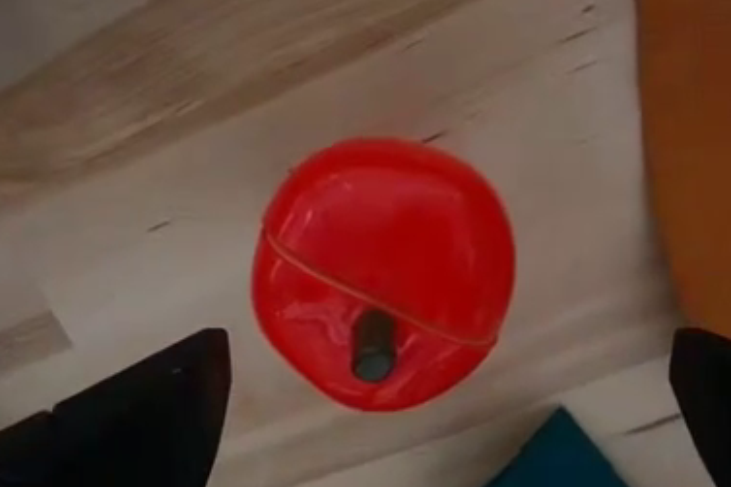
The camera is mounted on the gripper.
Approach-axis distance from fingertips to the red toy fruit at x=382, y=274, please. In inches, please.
0.5 in
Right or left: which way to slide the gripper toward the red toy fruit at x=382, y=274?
Left
